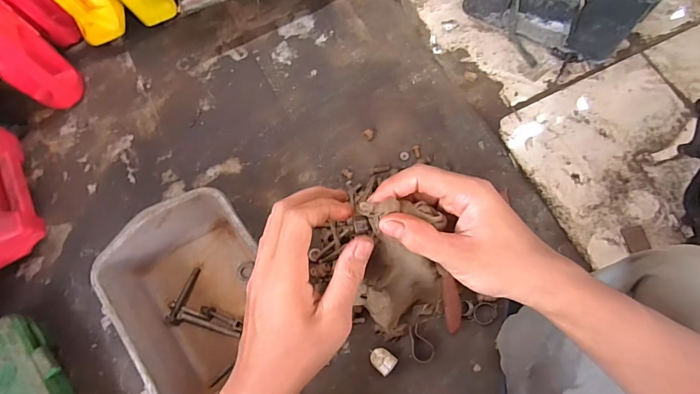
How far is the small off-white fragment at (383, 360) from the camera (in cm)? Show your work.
Opposite edges: (371, 351), (393, 370)
Real size ≈ 5.3 cm
Apparent size = √((393 − 371)² + (370 − 351)²) = 29 px
Focal length ≈ 410 px
Depth = focal length × real size ÷ apparent size = 410 × 5.3 ÷ 29 = 74.9 cm
